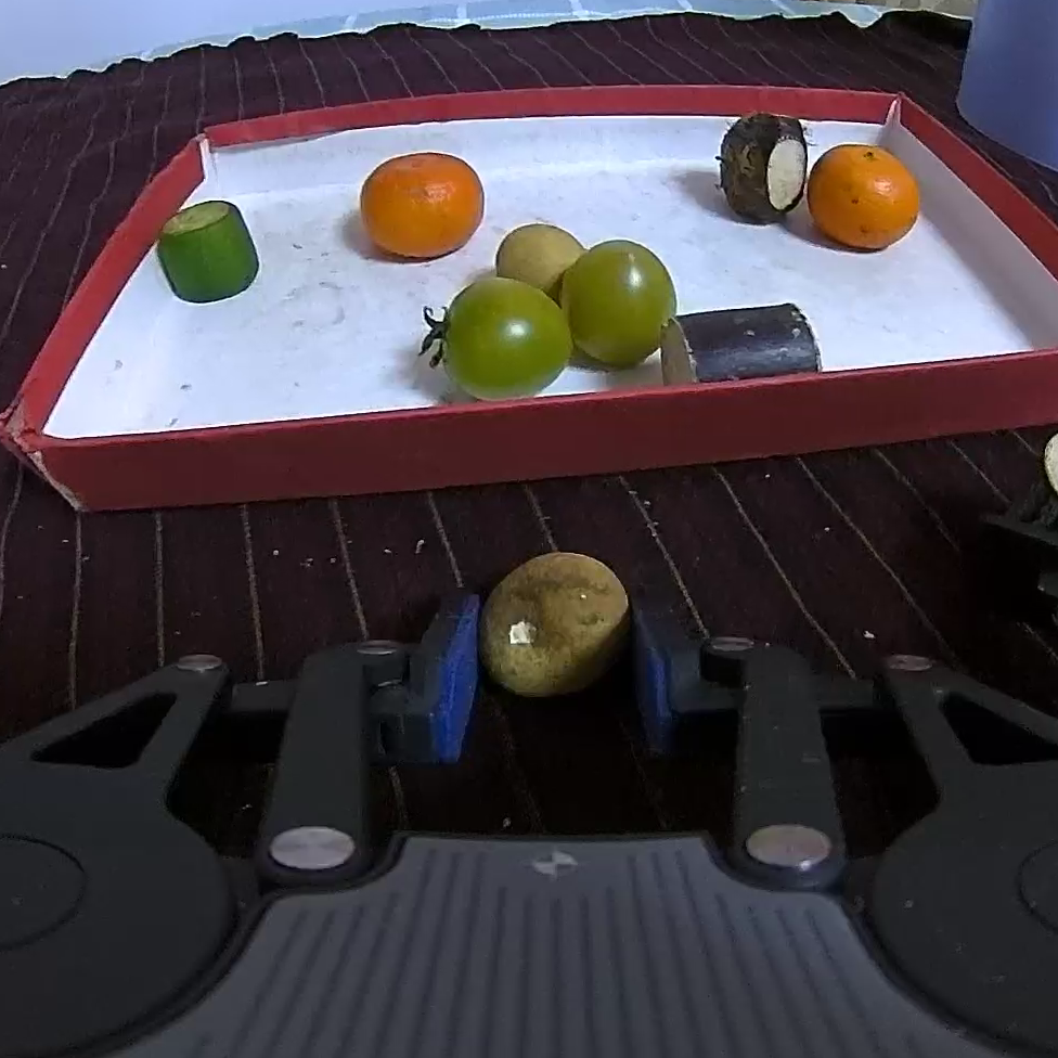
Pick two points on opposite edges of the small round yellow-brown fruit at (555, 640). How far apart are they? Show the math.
True span: about 2.7 cm
Opposite edges: (555, 552), (555, 697)
Apparent span = 697 - 552 = 145 px
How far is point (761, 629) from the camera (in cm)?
17.0
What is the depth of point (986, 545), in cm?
16.9
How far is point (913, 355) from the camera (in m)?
0.240
